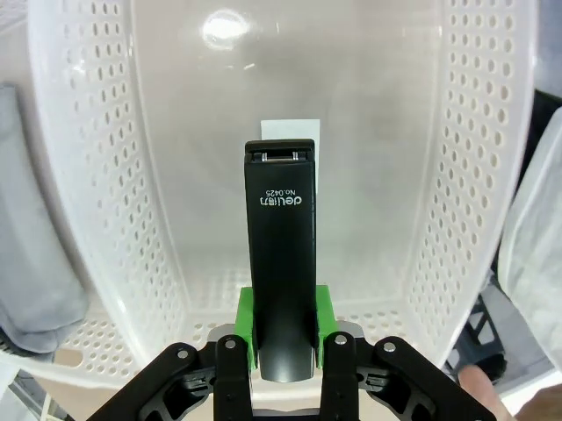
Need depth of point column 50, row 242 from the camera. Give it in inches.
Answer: about 8.1 in
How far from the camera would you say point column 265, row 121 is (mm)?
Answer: about 181 mm
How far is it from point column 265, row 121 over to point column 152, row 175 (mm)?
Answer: about 80 mm
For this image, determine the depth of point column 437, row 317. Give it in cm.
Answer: about 20.4 cm
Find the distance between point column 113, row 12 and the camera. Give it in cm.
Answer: about 12.7 cm
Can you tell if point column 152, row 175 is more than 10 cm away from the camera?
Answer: yes
